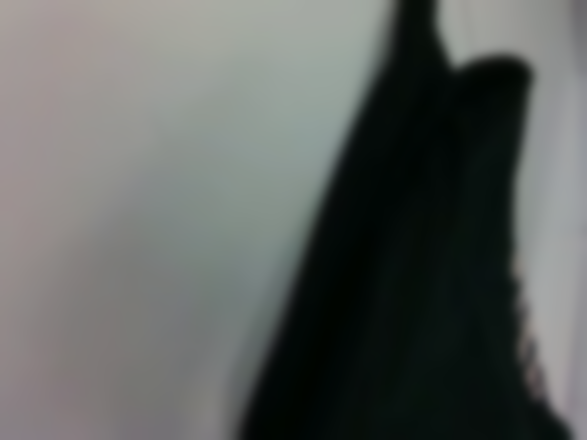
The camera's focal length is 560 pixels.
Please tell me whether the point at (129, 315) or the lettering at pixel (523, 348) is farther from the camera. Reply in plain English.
Probably the lettering at pixel (523, 348).
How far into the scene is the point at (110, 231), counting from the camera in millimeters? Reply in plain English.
114mm.
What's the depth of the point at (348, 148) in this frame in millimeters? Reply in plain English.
208mm or so.
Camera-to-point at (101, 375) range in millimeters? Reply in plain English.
That's 113mm.
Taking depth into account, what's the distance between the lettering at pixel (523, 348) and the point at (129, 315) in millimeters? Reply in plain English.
Around 378mm, point to point.
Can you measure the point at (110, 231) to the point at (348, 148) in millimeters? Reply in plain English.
That's roughly 115mm.
